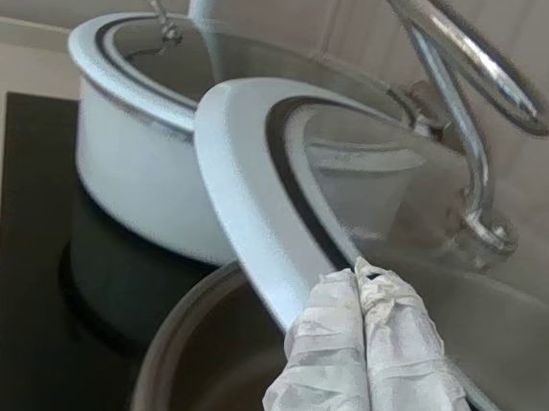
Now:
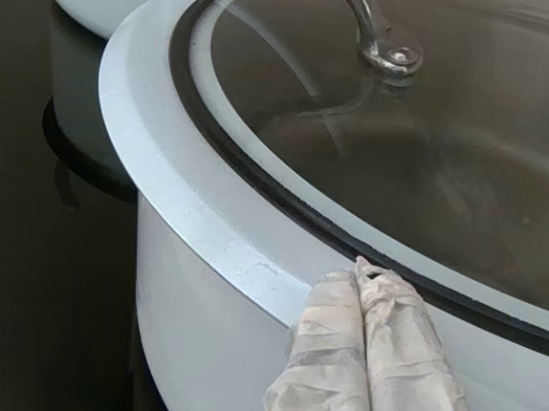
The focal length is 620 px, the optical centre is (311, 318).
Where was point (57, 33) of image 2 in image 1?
[82, 213]
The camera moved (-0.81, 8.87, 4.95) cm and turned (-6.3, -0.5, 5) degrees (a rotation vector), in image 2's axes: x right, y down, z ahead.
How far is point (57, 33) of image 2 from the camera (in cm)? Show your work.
Match in image 1: (82, 213)
Lens distortion: small
Without the rotation = (82, 213) rotated by (6.3, 0.5, -5) degrees = (71, 163)
Parallax in y = 163 − 33 = 130 px
Pixels from centre = 163 − 318 = -155 px
Depth = (focal length × move down − pixels from centre × move ahead) / parallax = (620 × 8.87 − (-155) × 4.95) / 130 = (5499.4 − (-767.25)) / 130 = 6266.65 / 130 = 48.2 cm
